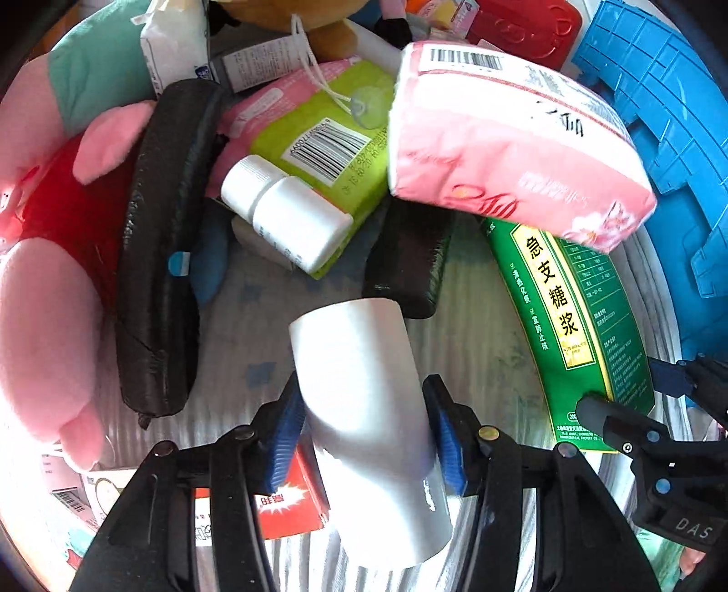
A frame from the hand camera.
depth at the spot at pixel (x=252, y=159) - 9 cm
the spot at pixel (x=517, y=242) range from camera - 13 cm
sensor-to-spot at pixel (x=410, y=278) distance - 13 cm
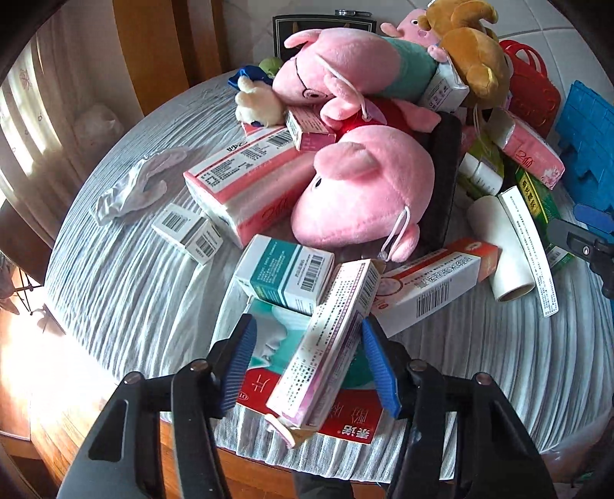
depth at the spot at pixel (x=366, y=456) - 11 cm
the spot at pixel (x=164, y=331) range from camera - 15 cm
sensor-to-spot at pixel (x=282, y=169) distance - 17 cm
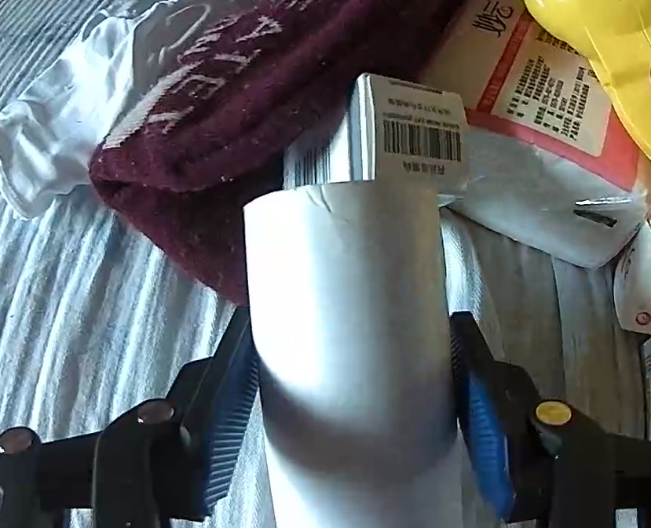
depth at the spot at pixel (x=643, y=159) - 12 cm
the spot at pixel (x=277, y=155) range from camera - 14 cm
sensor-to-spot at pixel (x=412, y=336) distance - 9 cm
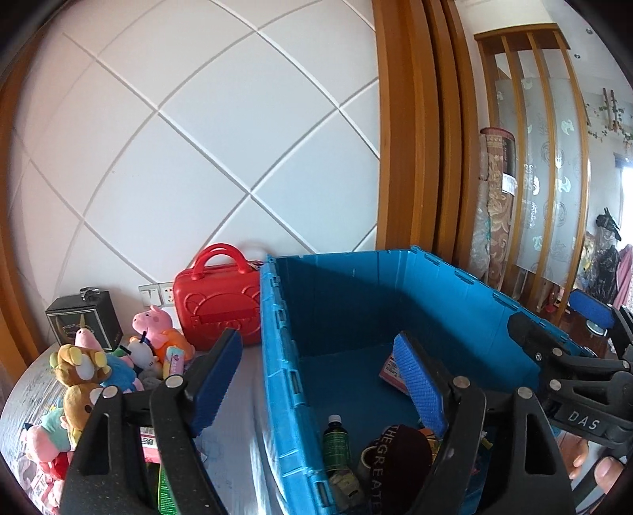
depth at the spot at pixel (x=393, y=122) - 66 cm
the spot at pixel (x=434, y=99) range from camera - 63 cm
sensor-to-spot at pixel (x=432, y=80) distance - 60 cm
